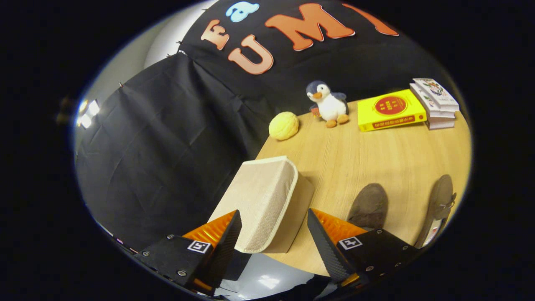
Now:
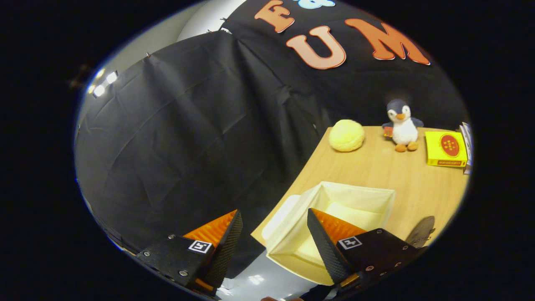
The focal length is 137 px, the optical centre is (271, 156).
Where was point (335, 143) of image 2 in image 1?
[272, 133]
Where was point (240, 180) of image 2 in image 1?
[212, 182]
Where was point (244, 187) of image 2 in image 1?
[217, 187]
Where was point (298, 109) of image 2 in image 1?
[251, 113]
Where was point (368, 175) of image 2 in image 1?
[305, 155]
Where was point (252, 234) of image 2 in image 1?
hidden
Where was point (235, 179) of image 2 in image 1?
[208, 181]
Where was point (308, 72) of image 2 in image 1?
[251, 79]
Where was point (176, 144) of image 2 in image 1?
[156, 157]
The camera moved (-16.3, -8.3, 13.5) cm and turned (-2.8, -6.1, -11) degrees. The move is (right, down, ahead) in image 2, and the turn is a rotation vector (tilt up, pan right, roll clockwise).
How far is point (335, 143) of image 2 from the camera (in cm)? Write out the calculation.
Same point in image 1: (272, 133)
Lens distortion: too large to triangulate
Estimated depth ~ 57.4 cm
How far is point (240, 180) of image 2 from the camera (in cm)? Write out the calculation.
Same point in image 1: (212, 182)
Lens distortion: too large to triangulate
Estimated depth ~ 83.8 cm
